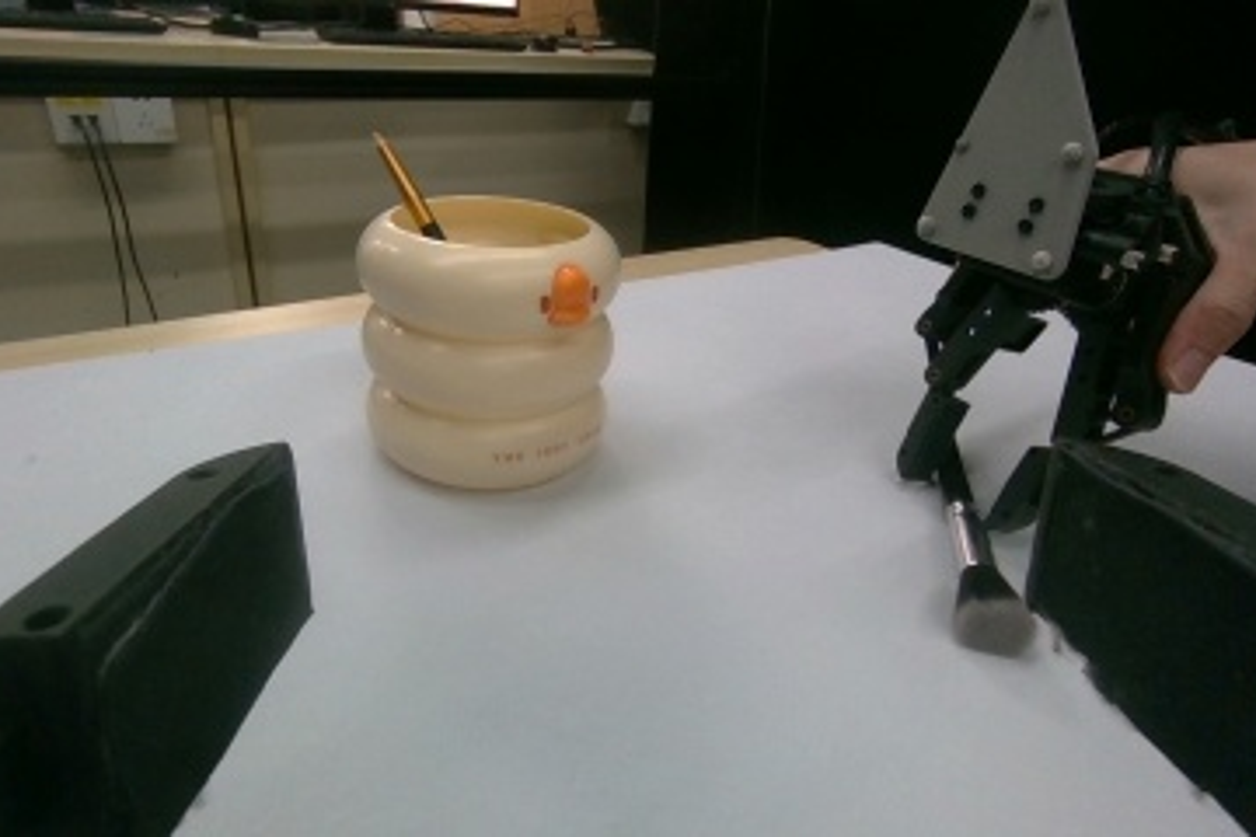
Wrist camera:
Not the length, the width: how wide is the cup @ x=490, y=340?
9.6 cm
